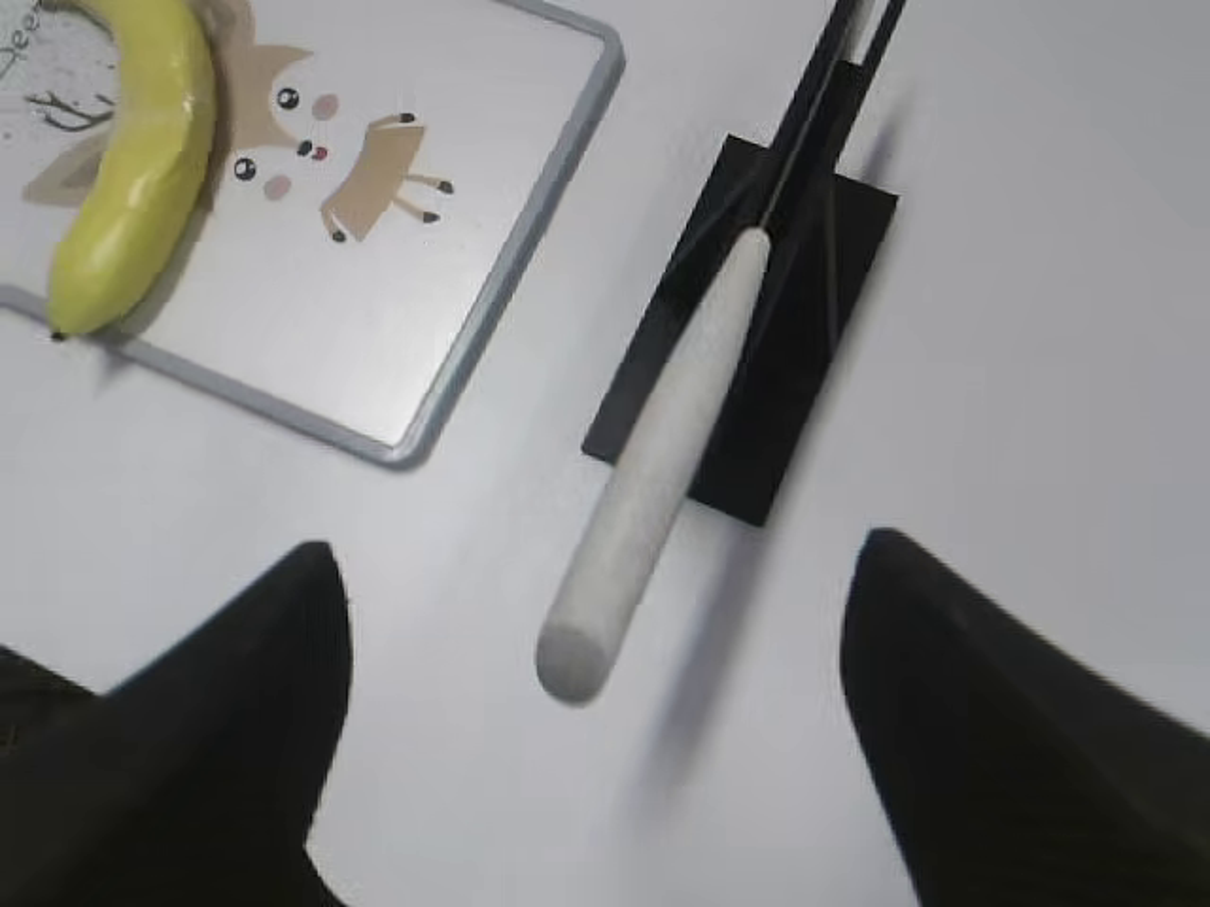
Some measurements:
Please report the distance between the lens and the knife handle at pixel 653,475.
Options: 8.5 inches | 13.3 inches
8.5 inches
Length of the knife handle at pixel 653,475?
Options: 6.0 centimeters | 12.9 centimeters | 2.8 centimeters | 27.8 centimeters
12.9 centimeters
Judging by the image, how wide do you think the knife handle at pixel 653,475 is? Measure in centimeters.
1.8 centimeters
